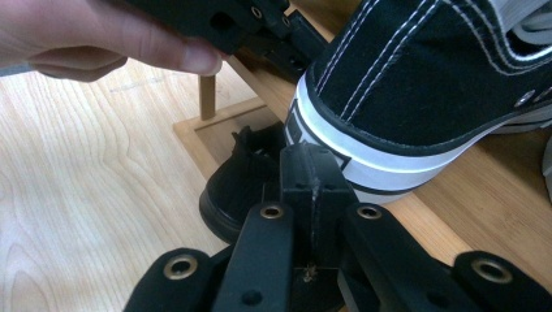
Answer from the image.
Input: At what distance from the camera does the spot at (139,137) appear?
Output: 35.1 centimetres
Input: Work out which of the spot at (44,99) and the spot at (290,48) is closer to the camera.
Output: the spot at (290,48)
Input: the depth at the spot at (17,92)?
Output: 35.9 centimetres
